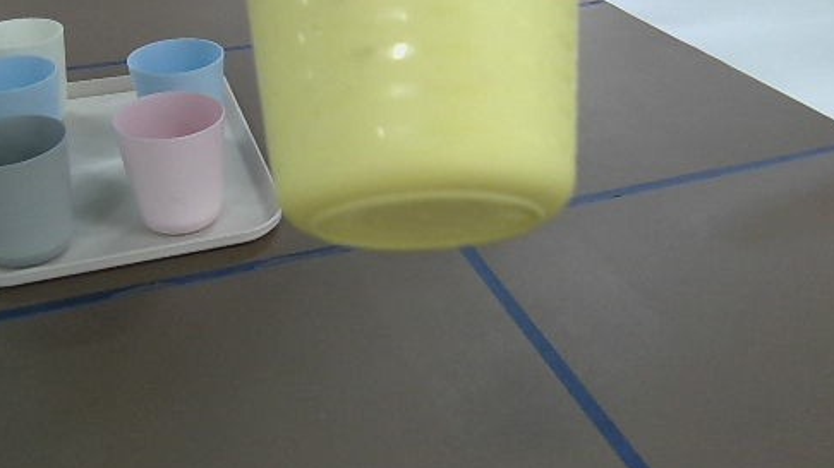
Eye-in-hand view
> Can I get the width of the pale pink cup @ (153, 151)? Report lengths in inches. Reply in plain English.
The real width of the pale pink cup @ (153, 151) is roughly 2.6 in.
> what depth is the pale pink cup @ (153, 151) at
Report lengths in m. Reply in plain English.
In camera coordinates, the pale pink cup @ (153, 151) has a depth of 0.519 m.
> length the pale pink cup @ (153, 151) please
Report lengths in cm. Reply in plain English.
Lengthwise, the pale pink cup @ (153, 151) comes in at around 10.0 cm.
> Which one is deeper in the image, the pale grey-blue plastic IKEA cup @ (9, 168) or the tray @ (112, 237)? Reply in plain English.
Seen from the camera, of the tray @ (112, 237) and the pale grey-blue plastic IKEA cup @ (9, 168) the further one is the tray.
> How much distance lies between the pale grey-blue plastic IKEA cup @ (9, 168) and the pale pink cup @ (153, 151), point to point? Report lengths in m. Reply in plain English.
The distance of the pale grey-blue plastic IKEA cup @ (9, 168) from the pale pink cup @ (153, 151) is about 0.087 m.
